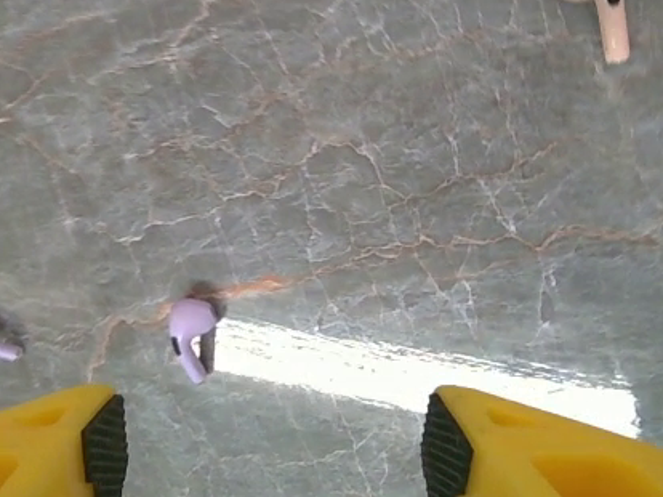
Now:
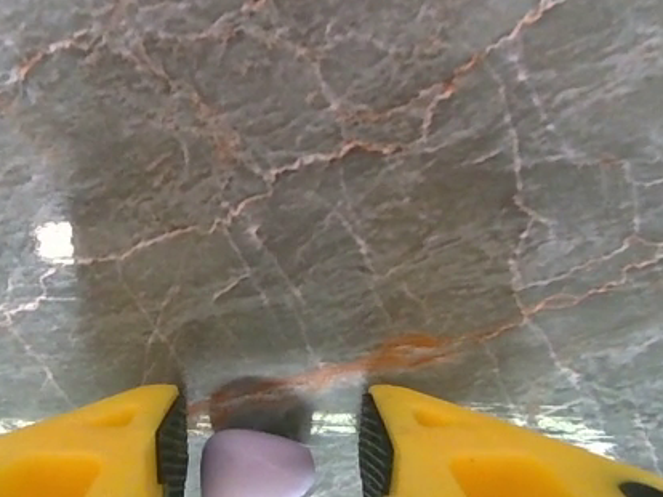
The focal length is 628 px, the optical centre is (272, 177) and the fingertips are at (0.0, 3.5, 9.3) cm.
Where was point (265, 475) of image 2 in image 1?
[204, 315]
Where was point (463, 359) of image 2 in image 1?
[291, 291]
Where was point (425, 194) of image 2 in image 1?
[276, 215]
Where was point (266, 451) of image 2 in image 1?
[206, 307]
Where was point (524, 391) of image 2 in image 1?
[316, 312]
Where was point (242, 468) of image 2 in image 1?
[193, 312]
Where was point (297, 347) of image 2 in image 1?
[229, 273]
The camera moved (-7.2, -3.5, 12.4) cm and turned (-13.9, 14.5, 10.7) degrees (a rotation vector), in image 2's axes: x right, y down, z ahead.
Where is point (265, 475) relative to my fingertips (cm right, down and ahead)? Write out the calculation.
In image 1: (204, 315)
Lens distortion: small
Corrected for the turn = (204, 315) rotated by (13.9, -14.5, -10.7) degrees = (53, 190)
Disparity in y = 190 − 475 = -285 px
Pixels from centre = 190 − 177 = 13 px
Depth = (focal length × move down − pixels from centre × move ahead) / disparity = (628 × (-3.5) − 13 × 12.4) / (-285) = (-2198 − 161.2) / (-285) = -2359.2 / (-285) = 8.3 cm
Right of the camera = (x − centre x) × depth / focal length = (265 − 272) × 8.3 / 628 = -0.1 cm
Down from the camera = (y − centre y) × depth / focal length = (475 − 177) × 8.3 / 628 = 3.9 cm
From the fingertips = (right, down, depth) − fingertips = (-0.1, 3.9, 8.3) − (0.0, 3.5, 9.3) = (-0.1, 0.4, -1.0) cm
Between the fingers? yes
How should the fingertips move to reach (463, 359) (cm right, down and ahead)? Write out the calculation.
In image 1: (291, 291)
Lens distortion: small
Corrected for the turn = (291, 291) rotated by (13.9, -14.5, -10.7) degrees = (138, 148)
Disparity in x = 138 − 463 = -325 px
Pixels from centre = 138 − 272 = -134 px
Depth = (focal length × move right − pixels from centre × move ahead) / disparity = (628 × (-7.2) − (-134) × 12.4) / (-325) = (-4521.6 − (-1661.6)) / (-325) = -2860 / (-325) = 8.8 cm
Right of the camera = (x − centre x) × depth / focal length = (463 − 272) × 8.8 / 628 = 2.7 cm
Down from the camera = (y − centre y) × depth / focal length = (359 − 177) × 8.8 / 628 = 2.6 cm
From the fingertips = (right, down, depth) − fingertips = (2.7, 2.6, 8.8) − (0.0, 3.5, 9.3) = (2.7, -0.9, -0.5) cm
Between the fingers? maybe
